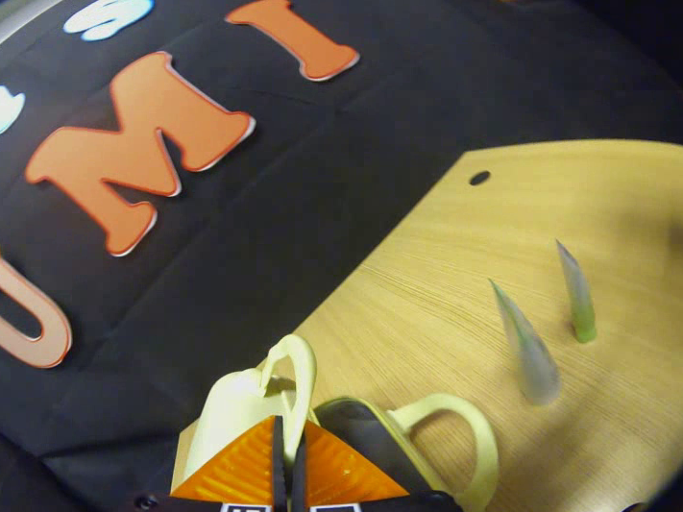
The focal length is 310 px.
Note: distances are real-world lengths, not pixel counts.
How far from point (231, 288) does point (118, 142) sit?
1.161 feet

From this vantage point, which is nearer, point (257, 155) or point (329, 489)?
point (329, 489)

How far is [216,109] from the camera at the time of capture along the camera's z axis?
1.407 feet

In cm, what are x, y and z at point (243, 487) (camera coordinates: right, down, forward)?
(-2.6, 7.9, 6.4)

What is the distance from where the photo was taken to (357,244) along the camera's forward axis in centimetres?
59.2

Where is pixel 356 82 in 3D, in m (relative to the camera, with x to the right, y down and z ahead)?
(0.049, -0.399, 0.531)

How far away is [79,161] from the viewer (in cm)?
34.6

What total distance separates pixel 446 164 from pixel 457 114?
137 millimetres

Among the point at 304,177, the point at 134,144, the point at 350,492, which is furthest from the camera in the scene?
the point at 304,177

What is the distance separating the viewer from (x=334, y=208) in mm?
564

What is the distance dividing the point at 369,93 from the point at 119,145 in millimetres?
476

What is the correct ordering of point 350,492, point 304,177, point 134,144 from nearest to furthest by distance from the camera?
point 350,492 < point 134,144 < point 304,177

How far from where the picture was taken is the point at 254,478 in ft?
0.230

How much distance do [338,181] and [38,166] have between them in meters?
0.559

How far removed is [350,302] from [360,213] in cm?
19.5

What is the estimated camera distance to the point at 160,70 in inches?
14.31

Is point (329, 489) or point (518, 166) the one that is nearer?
point (329, 489)

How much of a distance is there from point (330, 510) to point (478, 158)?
0.717 meters

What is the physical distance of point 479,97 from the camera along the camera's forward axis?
1.808 feet

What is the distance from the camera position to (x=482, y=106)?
0.564 meters

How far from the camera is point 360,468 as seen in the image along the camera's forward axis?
0.085 metres

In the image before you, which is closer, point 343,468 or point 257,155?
point 343,468

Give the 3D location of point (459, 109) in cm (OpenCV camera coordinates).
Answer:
(27.4, -36.7, 57.5)
